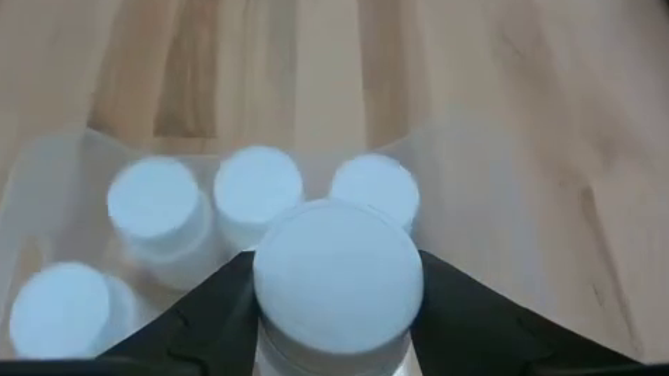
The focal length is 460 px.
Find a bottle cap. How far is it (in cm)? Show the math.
Location: (373, 181)
Edge pixels: (339, 168), (418, 204)
Size in pixels = sqrt((418 - 339)^2 + (204 - 168)^2) = 87 px
True size ≈ 3.3 cm
Depth = focal length * true size / size in pixels = 460 * 3.3 / 87 = 17.4 cm
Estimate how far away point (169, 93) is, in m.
0.288
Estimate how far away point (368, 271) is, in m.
0.093
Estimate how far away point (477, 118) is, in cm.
28.0
